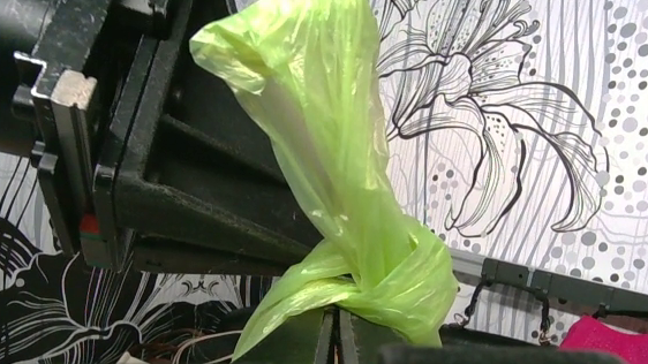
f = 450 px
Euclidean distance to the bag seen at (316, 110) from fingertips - 6.1 centimetres
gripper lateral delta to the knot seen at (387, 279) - 1.4 centimetres right
